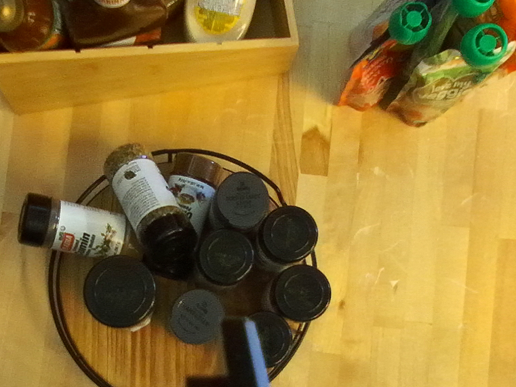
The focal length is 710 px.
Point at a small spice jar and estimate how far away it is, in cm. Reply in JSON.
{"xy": [116, 286], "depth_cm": 53.1}
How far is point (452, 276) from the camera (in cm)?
68.1
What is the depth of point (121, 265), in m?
0.533
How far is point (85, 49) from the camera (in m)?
0.600
